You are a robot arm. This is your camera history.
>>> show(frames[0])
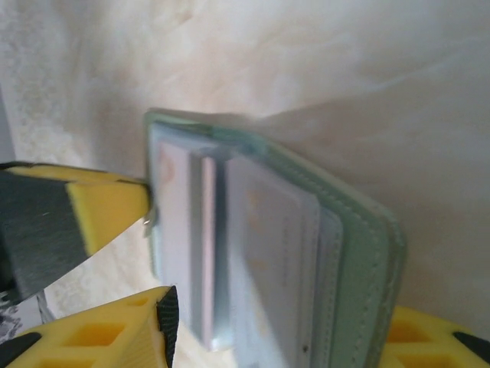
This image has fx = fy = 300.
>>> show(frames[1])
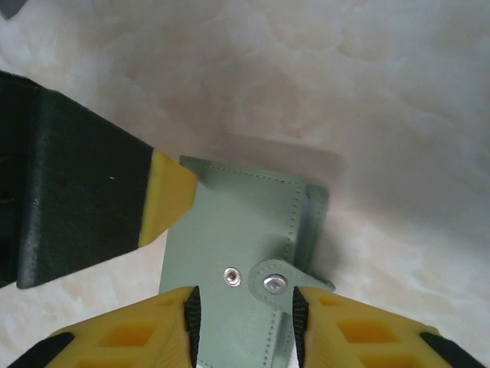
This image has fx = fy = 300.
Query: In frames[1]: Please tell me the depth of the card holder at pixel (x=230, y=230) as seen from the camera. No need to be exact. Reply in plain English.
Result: It's roughly 14 cm from the lens.
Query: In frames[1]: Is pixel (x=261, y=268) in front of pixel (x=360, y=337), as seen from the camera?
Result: No
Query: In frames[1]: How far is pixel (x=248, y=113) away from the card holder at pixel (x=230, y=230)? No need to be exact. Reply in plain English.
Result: Close to 6 cm.
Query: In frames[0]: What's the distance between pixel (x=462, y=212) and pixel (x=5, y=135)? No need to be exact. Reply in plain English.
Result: Roughly 64 cm.
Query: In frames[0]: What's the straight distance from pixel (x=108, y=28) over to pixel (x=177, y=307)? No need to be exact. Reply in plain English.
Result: Estimated: 17 cm.
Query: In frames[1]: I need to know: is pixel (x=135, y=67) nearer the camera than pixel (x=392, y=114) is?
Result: No
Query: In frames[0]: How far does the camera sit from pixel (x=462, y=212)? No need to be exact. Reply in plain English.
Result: Around 7 cm.
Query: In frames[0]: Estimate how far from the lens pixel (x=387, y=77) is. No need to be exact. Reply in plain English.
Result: 8 cm or so.
